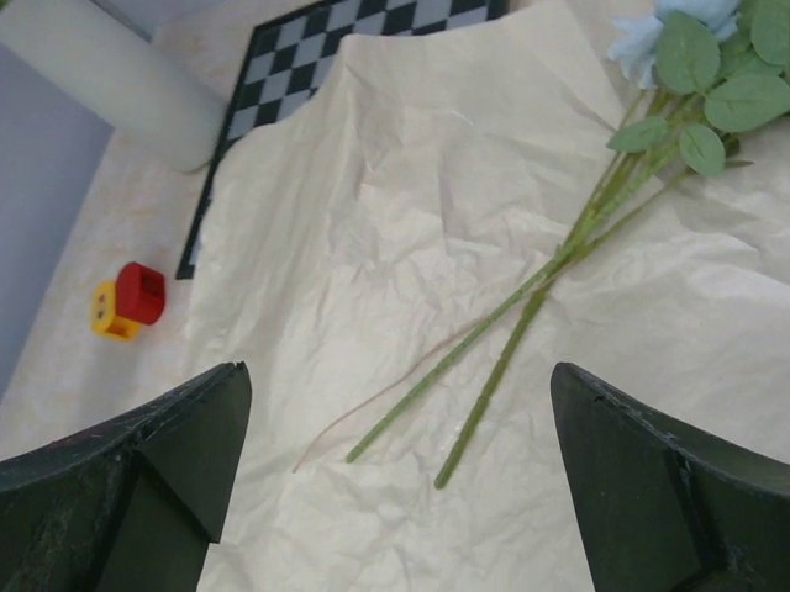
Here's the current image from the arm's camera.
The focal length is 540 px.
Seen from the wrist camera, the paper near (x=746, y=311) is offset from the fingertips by 18.5 centimeters right.
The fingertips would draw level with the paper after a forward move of 9.8 centimeters.
